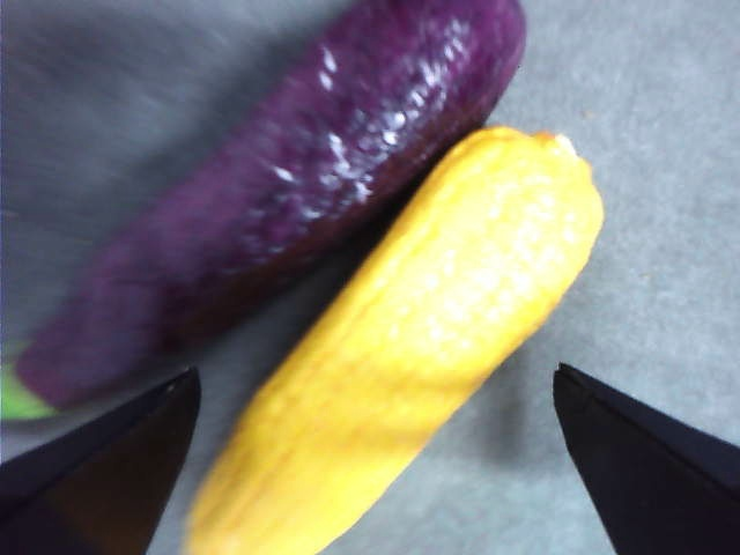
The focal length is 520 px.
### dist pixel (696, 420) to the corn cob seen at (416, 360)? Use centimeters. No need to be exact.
9 cm

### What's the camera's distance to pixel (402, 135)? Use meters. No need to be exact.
0.11 m

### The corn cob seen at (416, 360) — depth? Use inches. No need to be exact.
4 in

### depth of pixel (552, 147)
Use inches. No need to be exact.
4 in

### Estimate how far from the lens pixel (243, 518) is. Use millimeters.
106 mm

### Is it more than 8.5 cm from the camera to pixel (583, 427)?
yes

